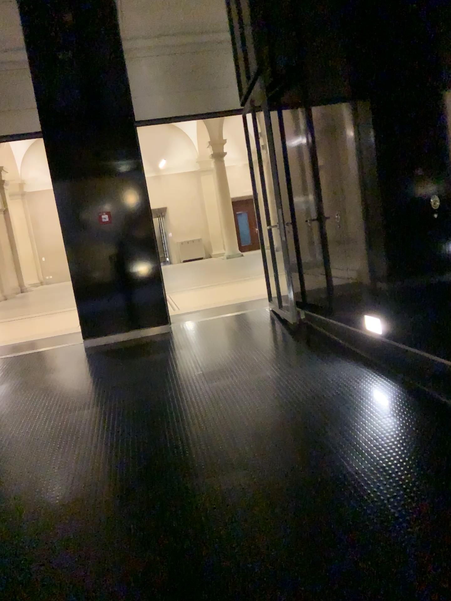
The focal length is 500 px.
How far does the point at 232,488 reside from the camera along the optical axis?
2559 mm

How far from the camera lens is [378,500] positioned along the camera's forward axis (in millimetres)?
2271

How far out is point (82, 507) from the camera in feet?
8.49

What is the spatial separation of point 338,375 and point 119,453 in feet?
5.57

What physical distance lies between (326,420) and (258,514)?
3.19 feet

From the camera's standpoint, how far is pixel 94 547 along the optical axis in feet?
7.38

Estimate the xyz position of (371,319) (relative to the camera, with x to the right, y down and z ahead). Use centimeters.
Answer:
(117, 20, 397)

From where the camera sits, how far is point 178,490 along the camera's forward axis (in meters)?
2.59

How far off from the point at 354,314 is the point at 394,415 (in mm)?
1116

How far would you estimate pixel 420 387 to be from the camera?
3.48 meters

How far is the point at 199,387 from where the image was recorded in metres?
3.91

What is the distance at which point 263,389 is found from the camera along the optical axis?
3.69m

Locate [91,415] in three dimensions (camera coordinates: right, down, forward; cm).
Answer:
(-98, 90, 368)

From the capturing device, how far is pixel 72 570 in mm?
2111

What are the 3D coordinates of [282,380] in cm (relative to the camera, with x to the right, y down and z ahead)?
(44, 66, 381)

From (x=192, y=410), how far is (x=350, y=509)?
5.02 feet
